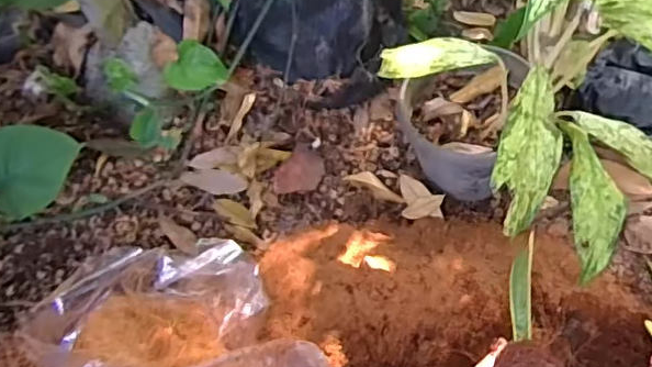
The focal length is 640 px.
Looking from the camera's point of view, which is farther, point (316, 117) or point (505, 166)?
point (316, 117)

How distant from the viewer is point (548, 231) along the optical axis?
1015mm

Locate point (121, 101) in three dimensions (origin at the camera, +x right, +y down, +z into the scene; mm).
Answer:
(-354, -141, 1155)

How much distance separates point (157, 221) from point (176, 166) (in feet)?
0.351

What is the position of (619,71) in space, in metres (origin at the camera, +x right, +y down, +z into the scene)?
(0.493, -0.187, 1.042)

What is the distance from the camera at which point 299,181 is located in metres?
1.141

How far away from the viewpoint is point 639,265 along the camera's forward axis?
3.191 feet

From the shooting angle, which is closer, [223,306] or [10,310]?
[223,306]

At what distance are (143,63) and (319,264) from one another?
0.482m

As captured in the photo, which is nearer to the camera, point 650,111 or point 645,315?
point 645,315

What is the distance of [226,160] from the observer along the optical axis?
3.818 ft

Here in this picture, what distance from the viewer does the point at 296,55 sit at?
116.9 centimetres

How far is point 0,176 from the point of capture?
3.187 ft

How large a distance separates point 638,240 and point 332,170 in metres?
0.535

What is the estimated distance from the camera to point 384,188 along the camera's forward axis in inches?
43.62

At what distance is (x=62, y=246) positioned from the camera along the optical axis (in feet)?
3.568

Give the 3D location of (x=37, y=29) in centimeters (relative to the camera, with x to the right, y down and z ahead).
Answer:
(-54.7, -29.2, 128.8)

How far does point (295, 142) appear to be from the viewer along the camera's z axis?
3.830ft

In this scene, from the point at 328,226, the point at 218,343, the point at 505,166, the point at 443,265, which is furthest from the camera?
the point at 328,226

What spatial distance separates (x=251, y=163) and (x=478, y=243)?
433 millimetres

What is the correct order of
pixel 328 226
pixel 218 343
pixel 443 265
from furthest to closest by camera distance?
pixel 328 226 → pixel 443 265 → pixel 218 343

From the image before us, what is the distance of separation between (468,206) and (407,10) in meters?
0.405

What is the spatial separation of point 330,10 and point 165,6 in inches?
12.00
